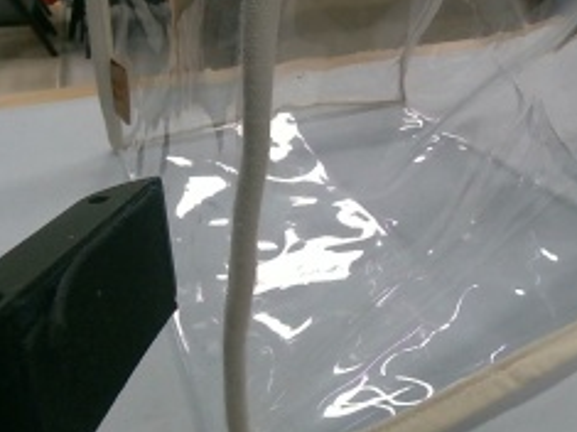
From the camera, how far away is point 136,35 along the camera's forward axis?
1.025 ft

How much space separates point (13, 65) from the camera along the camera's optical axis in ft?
8.229

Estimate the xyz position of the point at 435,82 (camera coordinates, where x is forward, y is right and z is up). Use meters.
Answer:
(0.444, 0.128, 0.116)

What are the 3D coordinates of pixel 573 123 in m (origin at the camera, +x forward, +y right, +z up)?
(0.358, 0.207, 0.067)

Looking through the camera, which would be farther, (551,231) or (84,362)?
(551,231)

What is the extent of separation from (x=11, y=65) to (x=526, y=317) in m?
2.733

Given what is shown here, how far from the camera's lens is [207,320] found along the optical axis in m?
0.215

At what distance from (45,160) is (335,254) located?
0.616 ft

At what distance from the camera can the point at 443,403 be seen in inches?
6.52

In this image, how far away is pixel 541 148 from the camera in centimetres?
32.8

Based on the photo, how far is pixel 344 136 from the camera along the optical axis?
0.350m

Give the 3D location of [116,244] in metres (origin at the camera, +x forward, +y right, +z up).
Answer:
(0.079, -0.023, -0.004)

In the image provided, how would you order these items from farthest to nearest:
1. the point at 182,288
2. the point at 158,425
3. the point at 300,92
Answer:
the point at 300,92, the point at 182,288, the point at 158,425

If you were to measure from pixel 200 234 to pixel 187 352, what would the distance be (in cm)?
7.1

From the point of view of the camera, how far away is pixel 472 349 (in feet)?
0.626

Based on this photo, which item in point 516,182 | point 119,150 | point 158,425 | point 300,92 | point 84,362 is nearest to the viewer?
point 84,362

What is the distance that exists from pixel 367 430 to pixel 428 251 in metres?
0.102

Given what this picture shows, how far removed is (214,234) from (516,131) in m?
0.224

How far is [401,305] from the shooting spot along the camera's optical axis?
214 mm

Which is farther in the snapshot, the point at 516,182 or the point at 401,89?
the point at 401,89

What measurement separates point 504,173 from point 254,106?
23.7cm

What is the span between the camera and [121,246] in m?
0.080

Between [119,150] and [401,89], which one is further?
[401,89]
